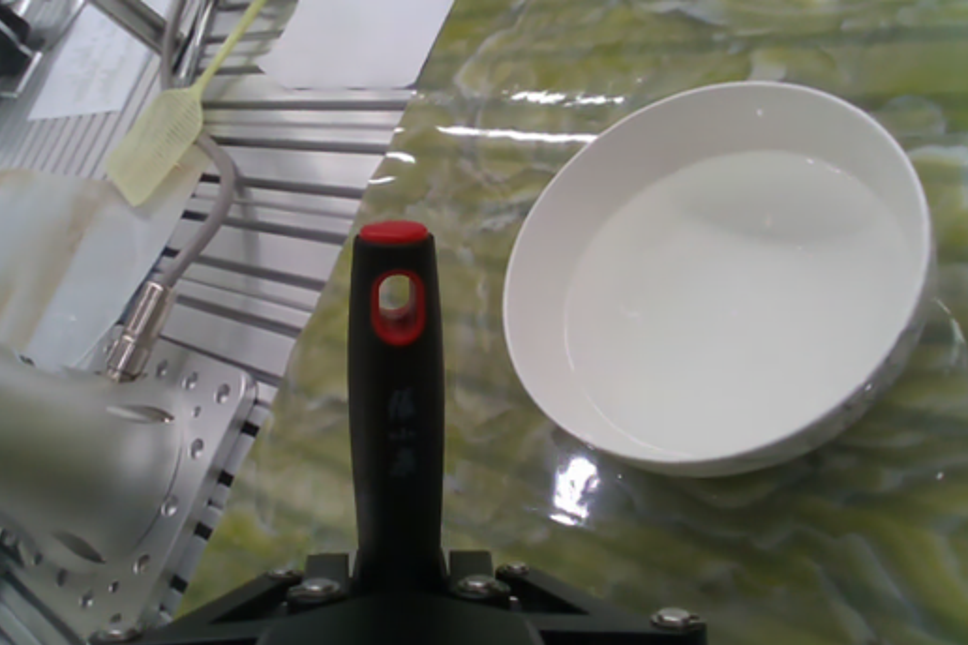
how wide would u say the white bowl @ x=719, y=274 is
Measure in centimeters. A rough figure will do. 18
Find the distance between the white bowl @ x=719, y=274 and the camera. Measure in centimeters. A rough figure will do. 43
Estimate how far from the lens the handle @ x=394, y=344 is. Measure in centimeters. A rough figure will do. 16
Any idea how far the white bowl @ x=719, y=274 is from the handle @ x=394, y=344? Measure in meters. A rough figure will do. 0.31
